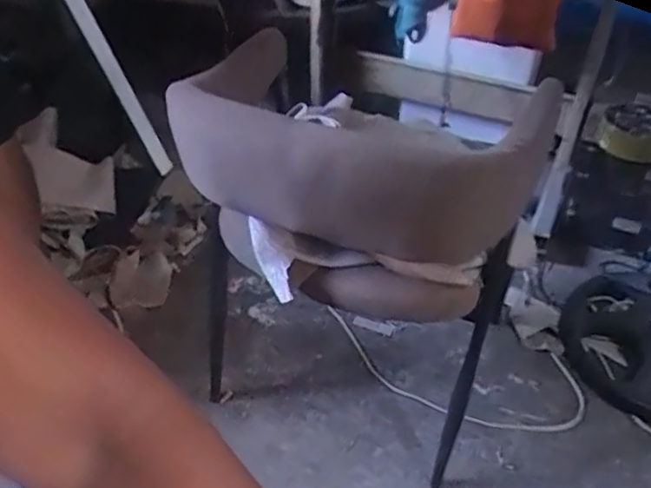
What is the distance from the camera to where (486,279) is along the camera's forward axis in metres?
0.993

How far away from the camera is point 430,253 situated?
2.549ft

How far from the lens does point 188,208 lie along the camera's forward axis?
1.872m

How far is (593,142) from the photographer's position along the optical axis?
1.438m

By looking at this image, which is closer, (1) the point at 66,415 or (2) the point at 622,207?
(1) the point at 66,415

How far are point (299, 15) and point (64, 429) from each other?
85.15 inches

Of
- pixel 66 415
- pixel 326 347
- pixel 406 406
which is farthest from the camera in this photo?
pixel 326 347

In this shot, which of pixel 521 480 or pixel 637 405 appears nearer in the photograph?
pixel 521 480

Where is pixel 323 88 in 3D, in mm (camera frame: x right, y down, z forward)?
(-7, -512, 2036)

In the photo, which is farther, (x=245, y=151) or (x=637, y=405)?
(x=637, y=405)

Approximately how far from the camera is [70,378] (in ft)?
0.911

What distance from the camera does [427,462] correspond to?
121.4cm

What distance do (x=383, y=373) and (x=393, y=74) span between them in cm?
147.1

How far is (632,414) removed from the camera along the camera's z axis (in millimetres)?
1331

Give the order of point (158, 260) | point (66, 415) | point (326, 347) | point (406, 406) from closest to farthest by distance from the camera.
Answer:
point (66, 415) < point (406, 406) < point (326, 347) < point (158, 260)

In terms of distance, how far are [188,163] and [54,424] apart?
64.2 cm

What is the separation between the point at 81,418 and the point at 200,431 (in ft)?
0.190

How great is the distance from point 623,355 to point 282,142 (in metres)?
1.056

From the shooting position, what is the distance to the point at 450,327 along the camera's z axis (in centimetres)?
144.7

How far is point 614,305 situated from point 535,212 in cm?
36.1

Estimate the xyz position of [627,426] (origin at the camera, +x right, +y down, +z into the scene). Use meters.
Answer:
(0.636, 0.384, 1.303)

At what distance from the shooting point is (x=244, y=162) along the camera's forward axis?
74.6 centimetres

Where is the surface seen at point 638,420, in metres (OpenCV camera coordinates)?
(0.657, 0.371, 1.303)
